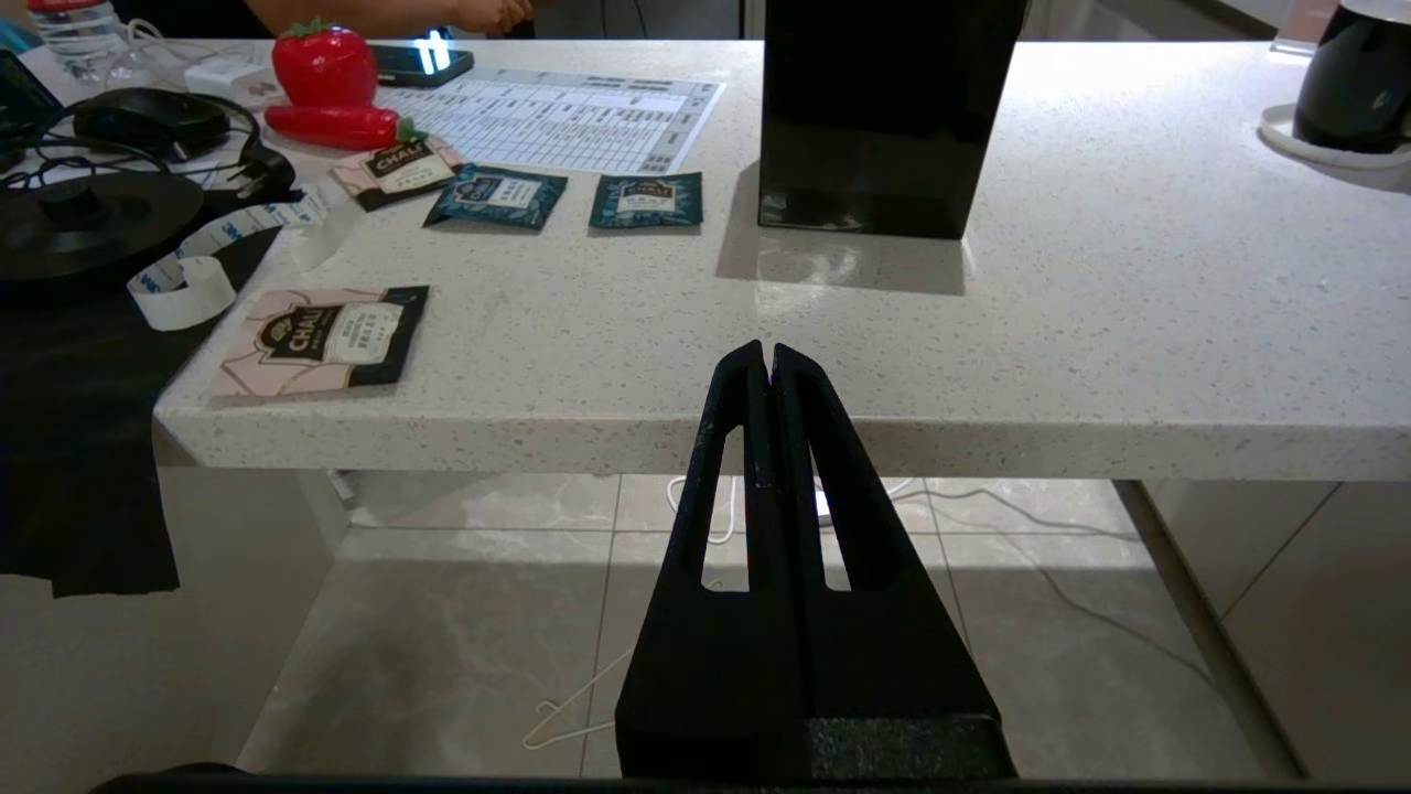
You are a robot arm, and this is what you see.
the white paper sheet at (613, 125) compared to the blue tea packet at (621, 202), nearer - The blue tea packet
